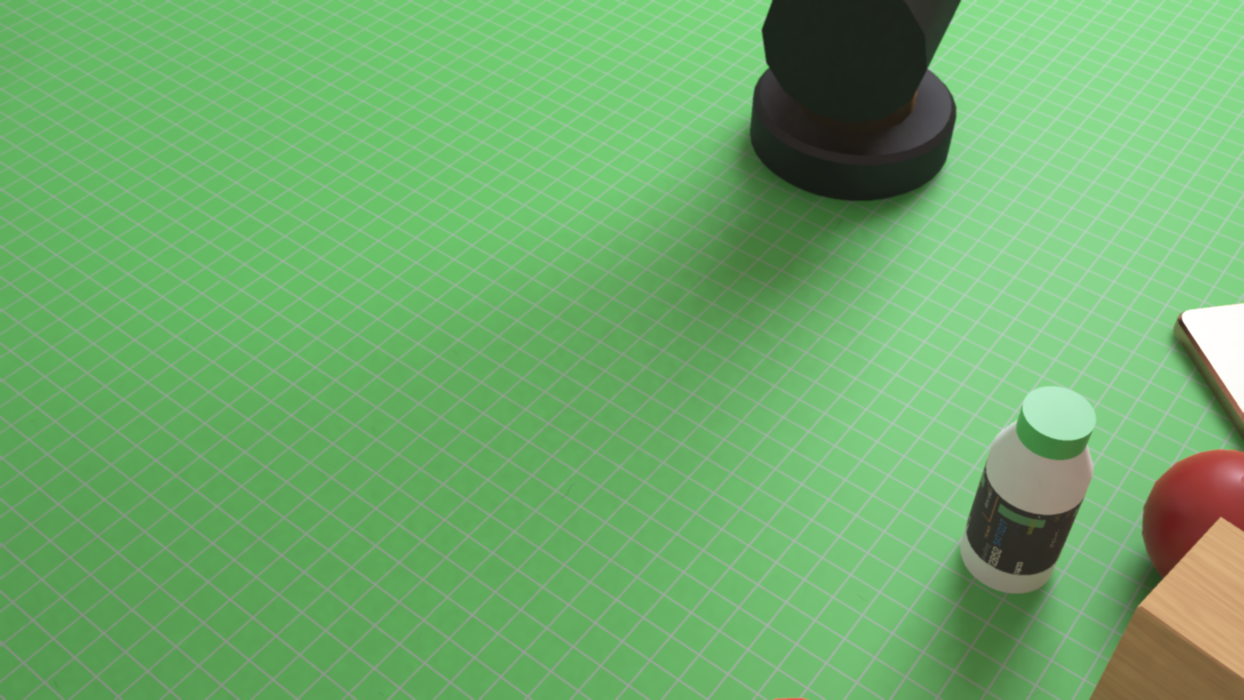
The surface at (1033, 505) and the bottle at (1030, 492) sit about 0.007 metres from each other.
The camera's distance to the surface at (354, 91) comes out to 0.880 metres.
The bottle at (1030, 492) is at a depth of 0.553 metres.
